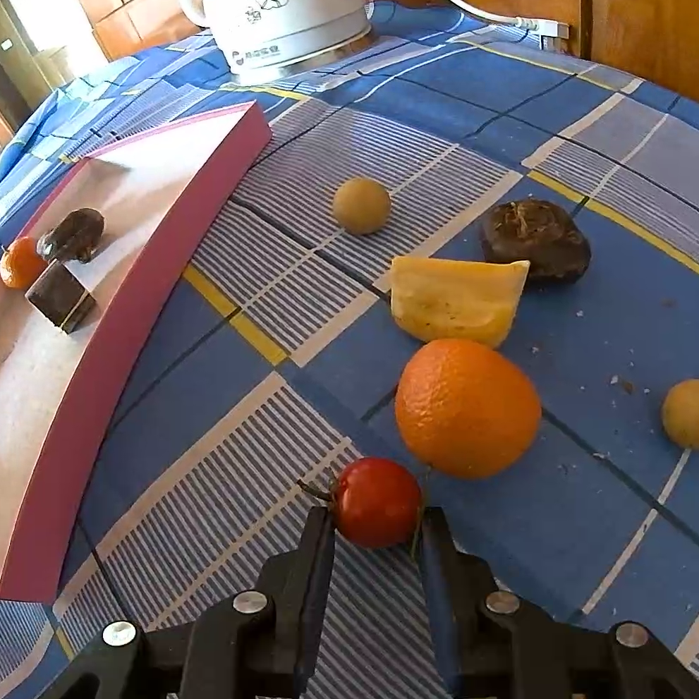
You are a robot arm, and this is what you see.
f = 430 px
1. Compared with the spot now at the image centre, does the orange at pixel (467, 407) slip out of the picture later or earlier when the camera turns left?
earlier
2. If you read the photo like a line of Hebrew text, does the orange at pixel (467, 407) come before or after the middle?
before
